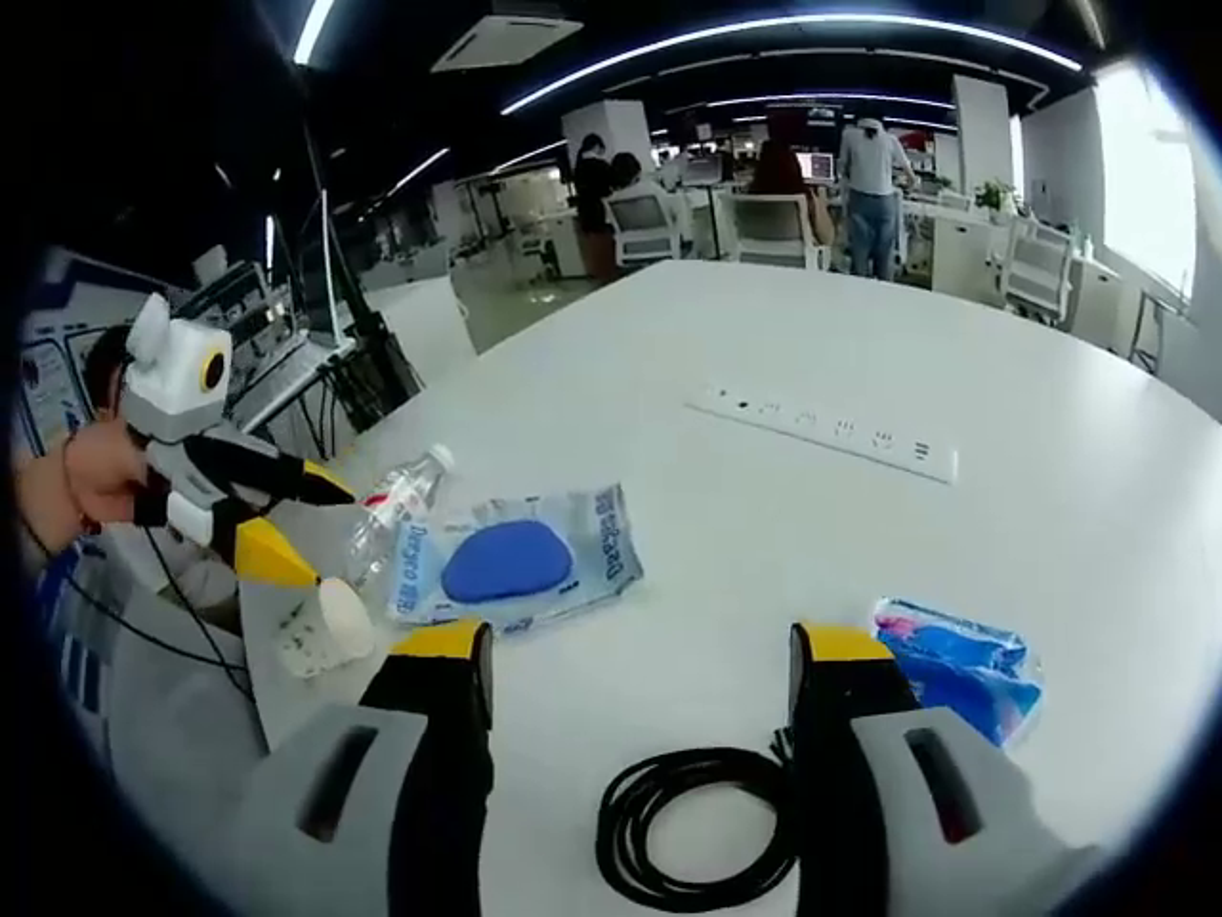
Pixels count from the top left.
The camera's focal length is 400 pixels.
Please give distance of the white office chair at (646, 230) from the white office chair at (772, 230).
Just about 102.4cm.
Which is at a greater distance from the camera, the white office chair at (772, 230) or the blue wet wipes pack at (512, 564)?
The white office chair is the farther one.
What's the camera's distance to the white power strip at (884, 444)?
Roughly 33.3cm from the viewpoint.
